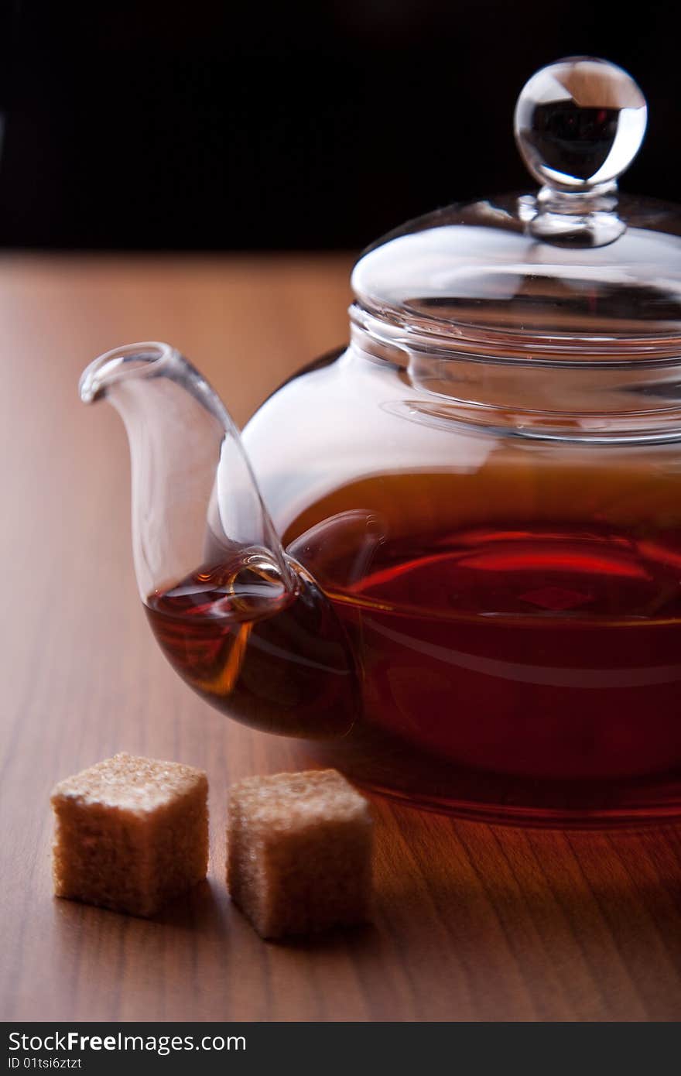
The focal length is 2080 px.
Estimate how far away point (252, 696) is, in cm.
27.4
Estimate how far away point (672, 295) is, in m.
0.276
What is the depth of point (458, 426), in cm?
28.7
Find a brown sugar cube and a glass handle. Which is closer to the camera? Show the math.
Brown sugar cube: pixel (298, 851), depth ≈ 25.4 cm
Glass handle: pixel (579, 149), depth ≈ 28.9 cm
Comparison: 25.4 < 28.9
Answer: brown sugar cube
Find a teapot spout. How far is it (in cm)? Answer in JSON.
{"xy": [218, 556], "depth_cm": 27.6}
